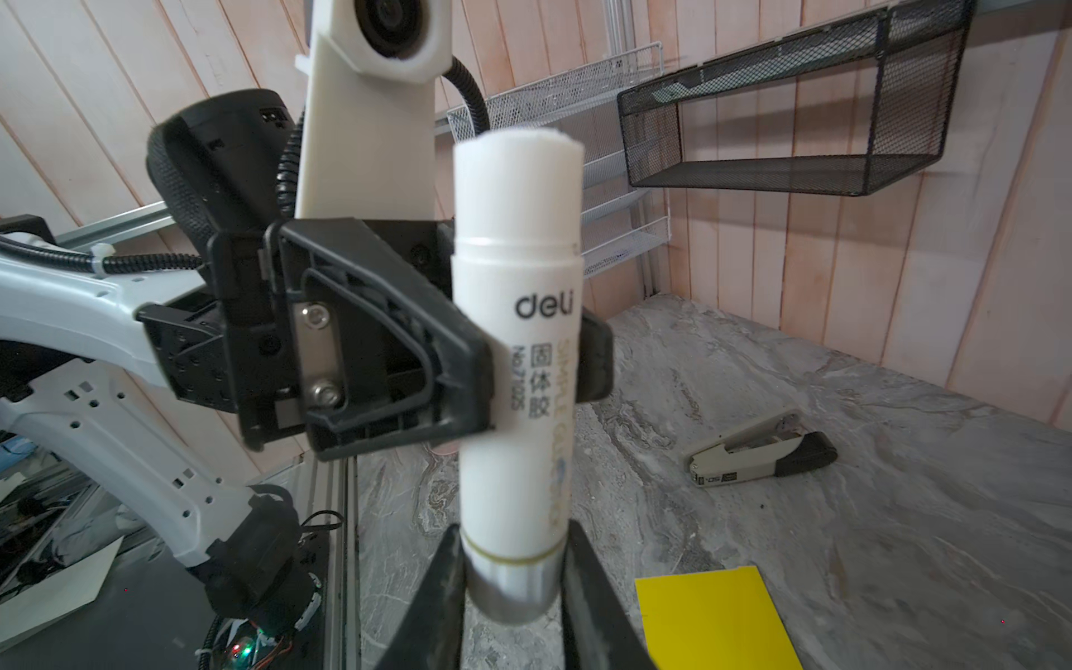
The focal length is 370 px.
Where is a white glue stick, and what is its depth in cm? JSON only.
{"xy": [515, 263], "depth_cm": 6.1}
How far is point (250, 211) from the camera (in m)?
0.165
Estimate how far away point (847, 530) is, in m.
0.347
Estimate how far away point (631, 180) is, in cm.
61.2
